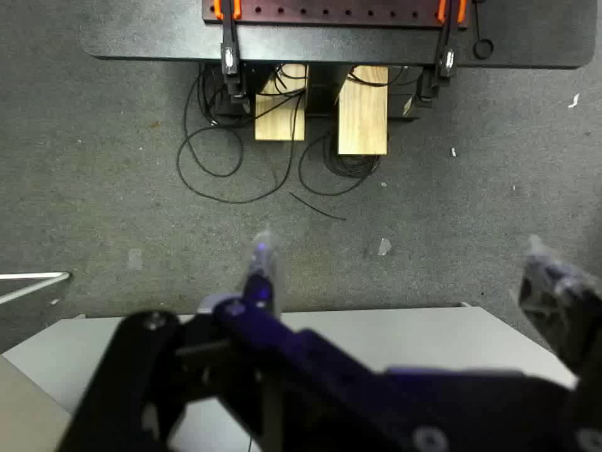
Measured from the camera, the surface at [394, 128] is 1623 mm away.
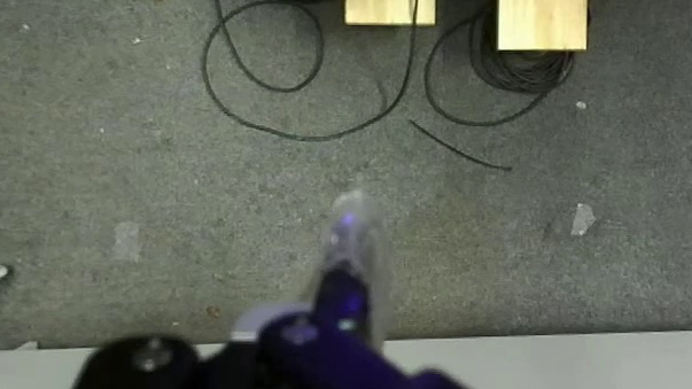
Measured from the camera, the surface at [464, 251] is 1616 mm away.
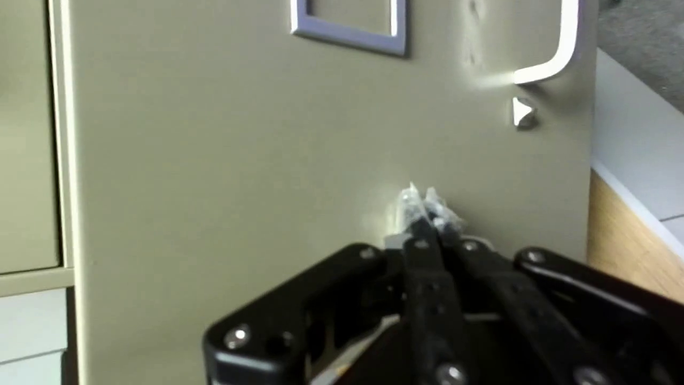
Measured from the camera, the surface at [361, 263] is 114 mm away.
